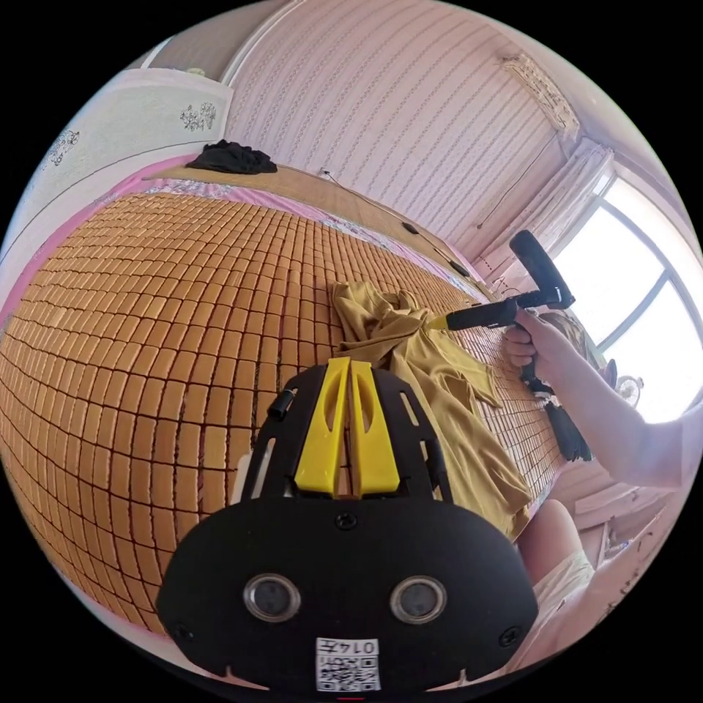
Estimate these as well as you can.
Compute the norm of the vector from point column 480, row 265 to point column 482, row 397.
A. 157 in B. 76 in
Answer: B. 76 in
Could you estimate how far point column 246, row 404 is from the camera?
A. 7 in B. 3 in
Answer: A. 7 in
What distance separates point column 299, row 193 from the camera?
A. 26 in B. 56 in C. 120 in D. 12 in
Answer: A. 26 in
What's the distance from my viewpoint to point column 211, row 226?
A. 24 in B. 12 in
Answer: B. 12 in
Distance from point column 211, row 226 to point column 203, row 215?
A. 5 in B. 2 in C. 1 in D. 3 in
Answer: D. 3 in
